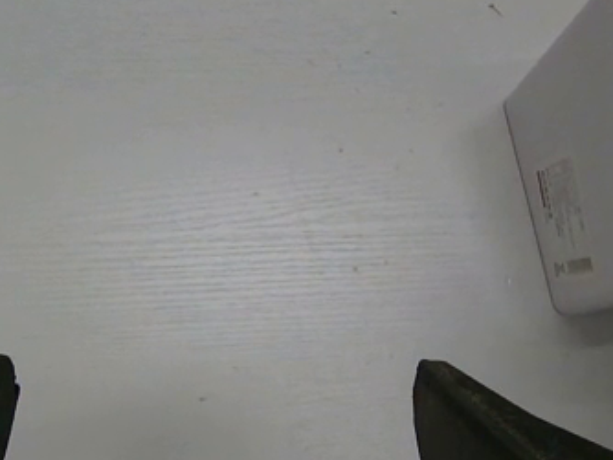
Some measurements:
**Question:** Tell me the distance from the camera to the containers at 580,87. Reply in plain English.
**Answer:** It's about 35.4 centimetres away.

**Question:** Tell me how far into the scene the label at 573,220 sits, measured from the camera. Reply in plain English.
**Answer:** About 38.1 centimetres from the camera.

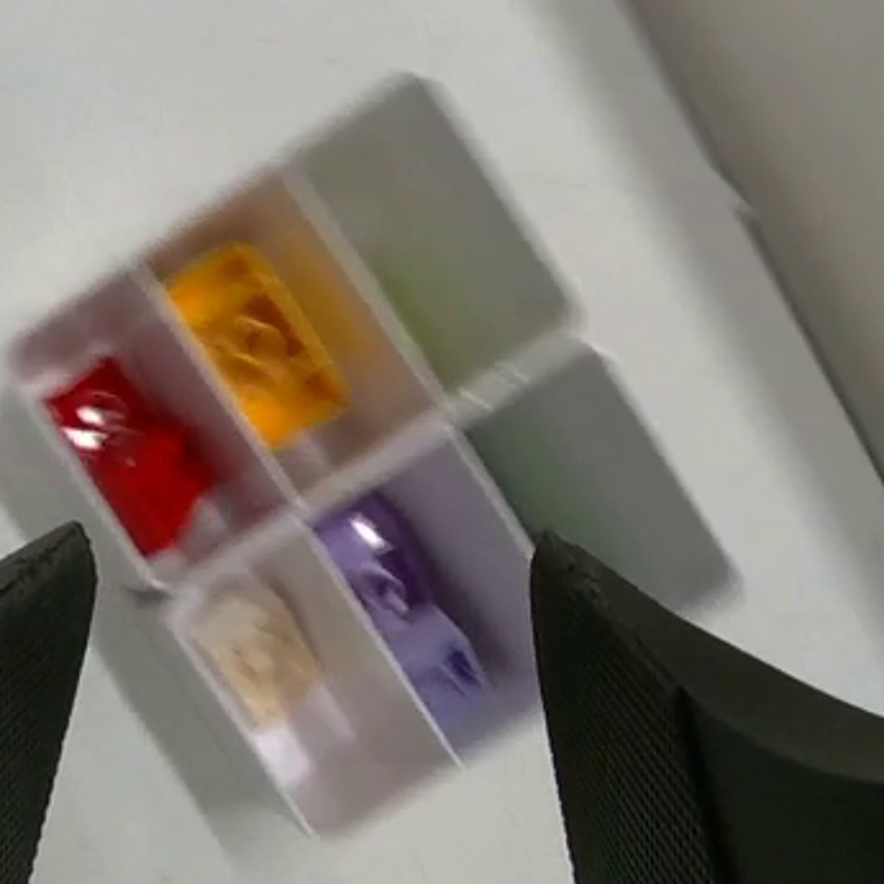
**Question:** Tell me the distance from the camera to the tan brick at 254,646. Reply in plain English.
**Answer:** It's about 35.1 centimetres away.

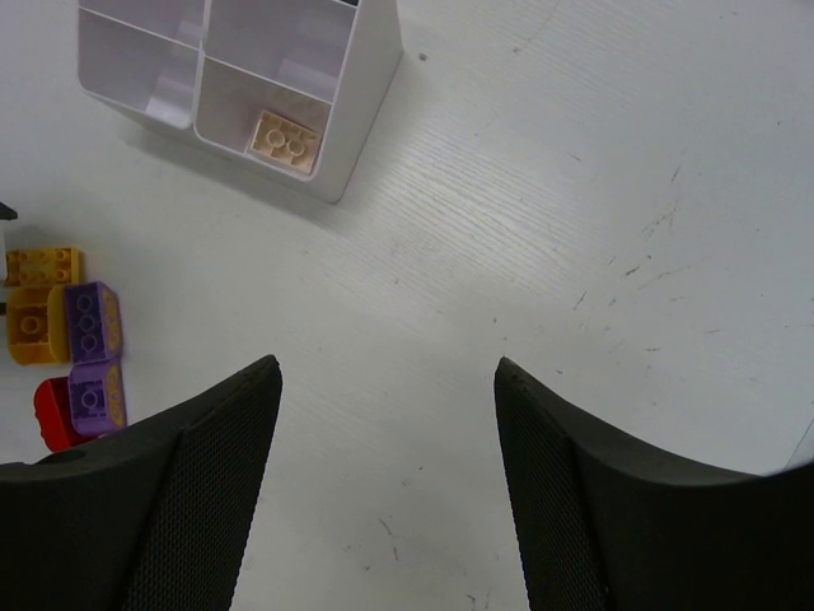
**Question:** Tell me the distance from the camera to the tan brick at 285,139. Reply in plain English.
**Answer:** It's about 38.4 centimetres away.

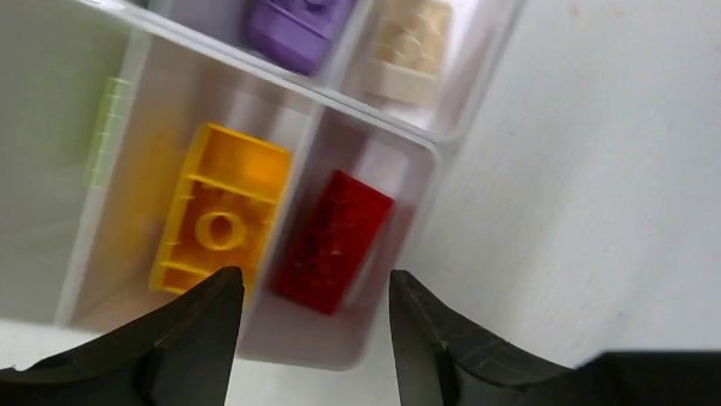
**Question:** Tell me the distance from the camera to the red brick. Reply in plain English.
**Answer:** It's about 21.6 centimetres away.

